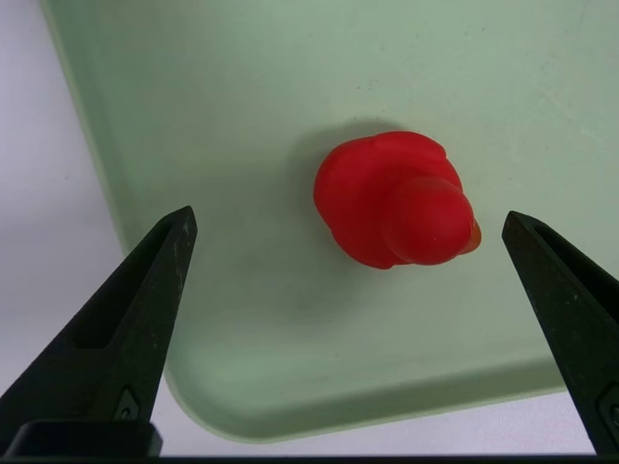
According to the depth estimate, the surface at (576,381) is 88mm from the camera.
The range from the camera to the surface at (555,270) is 93mm.
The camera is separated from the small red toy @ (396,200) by 119mm.
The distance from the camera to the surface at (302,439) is 182mm.
